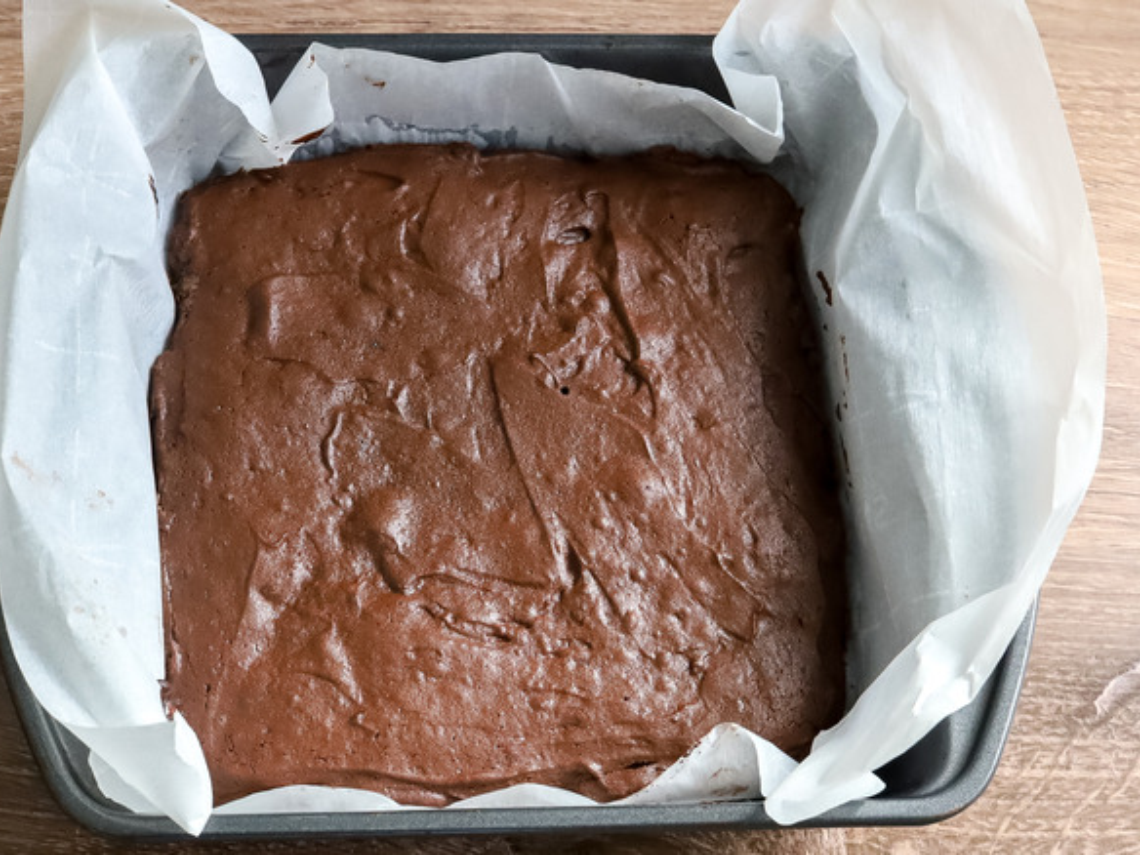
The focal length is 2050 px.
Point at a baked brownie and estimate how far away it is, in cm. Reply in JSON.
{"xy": [490, 475], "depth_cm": 54.1}
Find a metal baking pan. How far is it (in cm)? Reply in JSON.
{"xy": [908, 777], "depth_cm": 51.1}
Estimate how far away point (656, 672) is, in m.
0.53
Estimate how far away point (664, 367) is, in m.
0.55
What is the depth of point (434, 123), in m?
0.57
